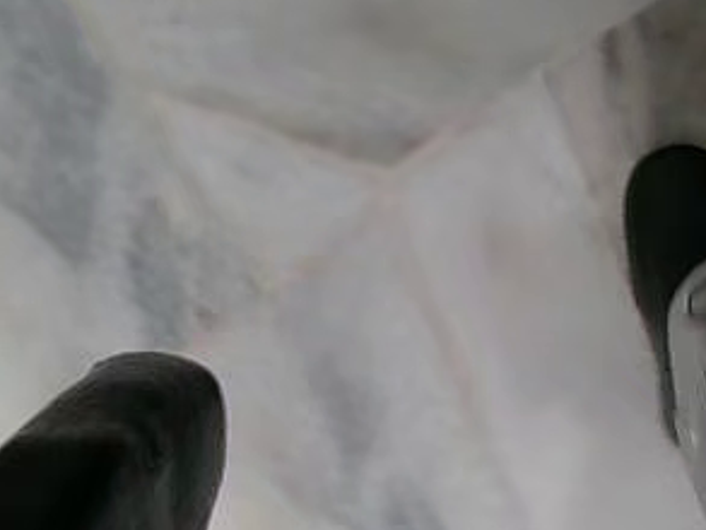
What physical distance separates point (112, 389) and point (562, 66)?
53.2cm

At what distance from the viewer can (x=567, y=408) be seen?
0.600 metres

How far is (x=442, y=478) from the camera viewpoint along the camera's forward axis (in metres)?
0.619

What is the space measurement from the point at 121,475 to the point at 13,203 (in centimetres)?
61.5

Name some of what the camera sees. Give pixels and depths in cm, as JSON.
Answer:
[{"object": "marble floor", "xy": [295, 191], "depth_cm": 61.9}]

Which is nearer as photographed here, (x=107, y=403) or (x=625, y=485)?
(x=107, y=403)

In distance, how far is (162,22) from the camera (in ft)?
2.040

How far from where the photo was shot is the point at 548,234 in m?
0.594

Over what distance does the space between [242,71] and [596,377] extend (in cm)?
28.8

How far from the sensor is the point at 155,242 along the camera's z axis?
63.9 cm

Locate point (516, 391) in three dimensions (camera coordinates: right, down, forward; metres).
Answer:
(0.104, 0.080, 0.605)

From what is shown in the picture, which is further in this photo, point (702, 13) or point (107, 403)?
point (702, 13)

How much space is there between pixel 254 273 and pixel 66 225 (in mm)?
125

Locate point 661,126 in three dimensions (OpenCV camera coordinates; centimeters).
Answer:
(18.6, -8.4, 57.5)

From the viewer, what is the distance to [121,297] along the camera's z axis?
648 millimetres

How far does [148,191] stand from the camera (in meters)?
0.636

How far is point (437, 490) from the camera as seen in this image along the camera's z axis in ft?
2.037
